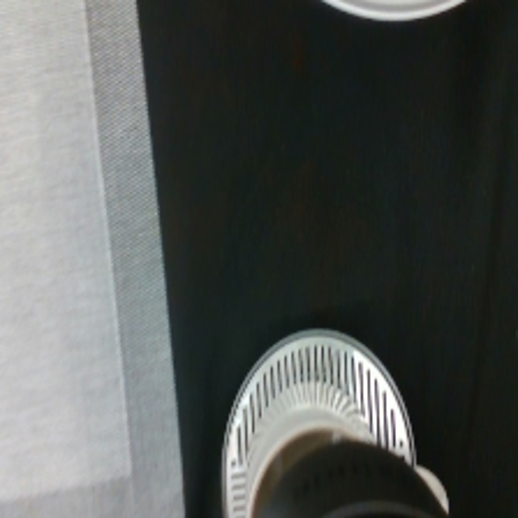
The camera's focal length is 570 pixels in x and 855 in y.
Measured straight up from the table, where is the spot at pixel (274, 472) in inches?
4.7 inches.
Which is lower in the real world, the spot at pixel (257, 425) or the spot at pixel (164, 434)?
The spot at pixel (164, 434).
